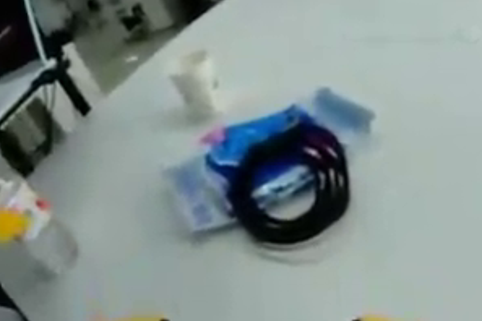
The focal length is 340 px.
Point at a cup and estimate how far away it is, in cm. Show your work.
Position in the image: (193, 73)
Opposite edges: (180, 94), (217, 76)
Size in the image = sqrt((217 - 180)^2 + (94 - 76)^2) = 41 px
True size: about 5.5 cm
Distance = focal length * true size / size in the image = 340 * 5.5 / 41 = 45.6 cm
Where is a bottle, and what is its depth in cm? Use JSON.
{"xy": [2, 187], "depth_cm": 28.5}
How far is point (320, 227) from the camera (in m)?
0.27
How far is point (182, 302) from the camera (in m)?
0.27
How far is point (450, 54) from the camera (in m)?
0.41
